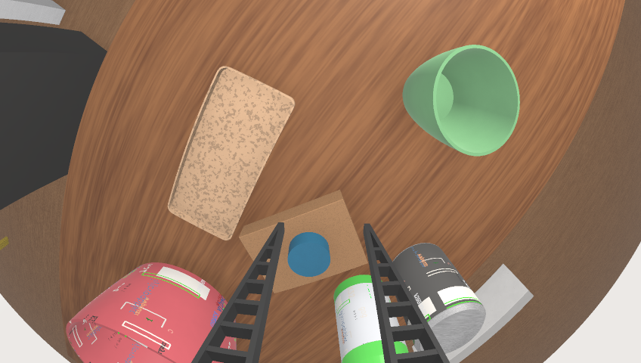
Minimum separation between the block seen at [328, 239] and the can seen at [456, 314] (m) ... 0.037 metres
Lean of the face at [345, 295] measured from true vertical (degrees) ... 0°
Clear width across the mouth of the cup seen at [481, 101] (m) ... 0.072 metres
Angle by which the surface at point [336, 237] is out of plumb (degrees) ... 90°
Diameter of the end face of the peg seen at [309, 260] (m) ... 0.039 metres
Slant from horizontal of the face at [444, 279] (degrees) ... 90°
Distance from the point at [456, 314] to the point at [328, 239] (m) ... 0.138 metres
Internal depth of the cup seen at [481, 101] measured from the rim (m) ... 0.084 metres
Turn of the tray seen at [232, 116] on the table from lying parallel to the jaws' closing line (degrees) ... 62°
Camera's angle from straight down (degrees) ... 19°
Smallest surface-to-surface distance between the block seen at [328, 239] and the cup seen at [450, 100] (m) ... 0.093 metres
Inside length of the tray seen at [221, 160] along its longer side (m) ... 0.156 metres
